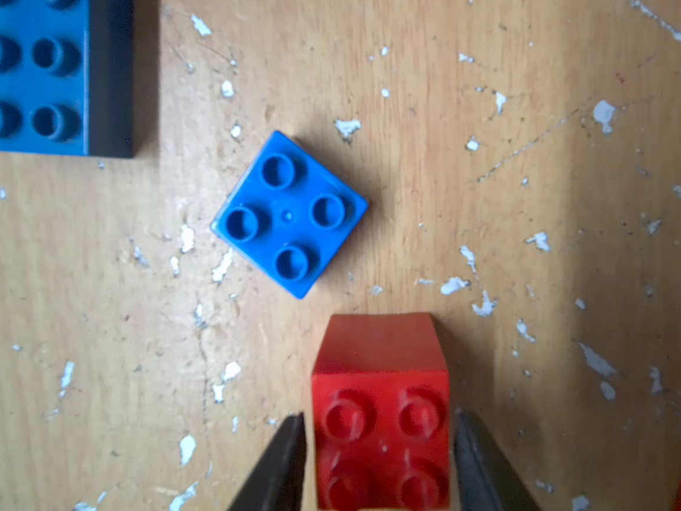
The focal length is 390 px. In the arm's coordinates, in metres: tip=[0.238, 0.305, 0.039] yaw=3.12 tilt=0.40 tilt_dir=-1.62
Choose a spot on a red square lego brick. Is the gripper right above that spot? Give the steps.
Red square lego brick: at (380, 371)
Going straight down, the gripper lands at: (372, 436)
Error right in the picture ≈ 0.002 m
Error up in the picture ≈ 0.017 m
Picture right, in the arm's axes = (cos(yaw), sin(yaw)) = (cos(3.12), sin(3.12)) = (-1.000, 0.022)
Picture up, in the arm's axes = (-sin(yaw), cos(yaw)) = (-0.022, -1.000)
Move = error right × picture right + error up × picture up = 0.002 × (-1.000, 0.022) + 0.017 × (-0.022, -1.000) = (-0.002, -0.017) m
New position = tip + move = (0.238, 0.305) + (-0.002, -0.017) = (0.236, 0.288) m
Distance to move = √((-0.002)² + (-0.017)²) = 0.017 m
Lined up (within 0.02 m)? 0.017 < 0.02, so yes
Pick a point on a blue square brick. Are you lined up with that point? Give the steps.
Blue square brick: at (290, 213)
Going straight down, the gripper lands at: (372, 436)
Error right in the picture ≈ -0.022 m
Error up in the picture ≈ 0.050 m
Picture right, in the arm's axes = (cos(yaw), sin(yaw)) = (cos(3.12), sin(3.12)) = (-1.000, 0.022)
Picture up, in the arm's axes = (-sin(yaw), cos(yaw)) = (-0.022, -1.000)
Move = error right × picture right + error up × picture up = -0.022 × (-1.000, 0.022) + 0.050 × (-0.022, -1.000) = (0.021, -0.050) m
New position = tip + move = (0.238, 0.305) + (0.021, -0.050) = (0.259, 0.255) m
Distance to move = √(0.021² + (-0.050)²) = 0.054 m
Lined up (within 0.02 m)? 0.054 ≥ 0.02, so no
